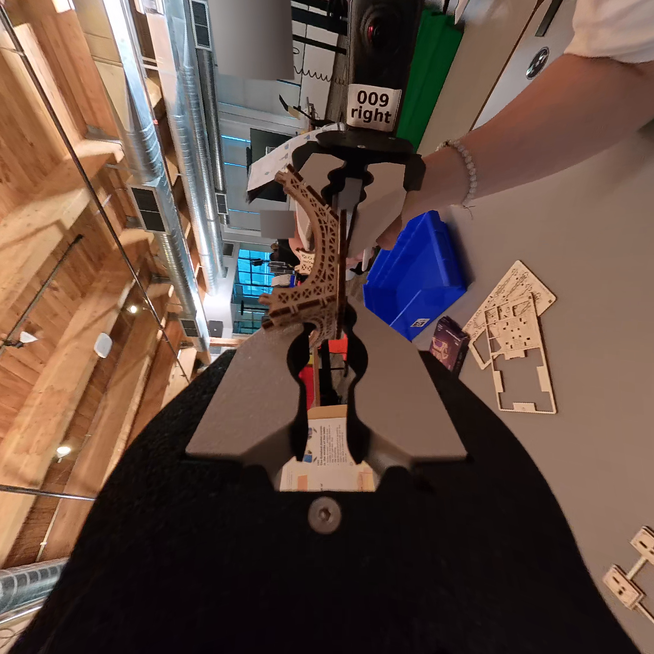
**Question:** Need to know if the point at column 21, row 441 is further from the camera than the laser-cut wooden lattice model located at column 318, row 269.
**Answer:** Yes

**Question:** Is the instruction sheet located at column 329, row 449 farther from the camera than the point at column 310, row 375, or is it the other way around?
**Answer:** point at column 310, row 375

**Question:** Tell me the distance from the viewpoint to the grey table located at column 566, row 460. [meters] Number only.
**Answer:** 0.336

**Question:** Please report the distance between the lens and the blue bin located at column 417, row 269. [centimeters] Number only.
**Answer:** 71.4

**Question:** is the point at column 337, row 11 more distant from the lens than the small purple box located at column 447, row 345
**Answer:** Yes

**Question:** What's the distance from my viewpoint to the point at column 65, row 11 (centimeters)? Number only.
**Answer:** 262.8

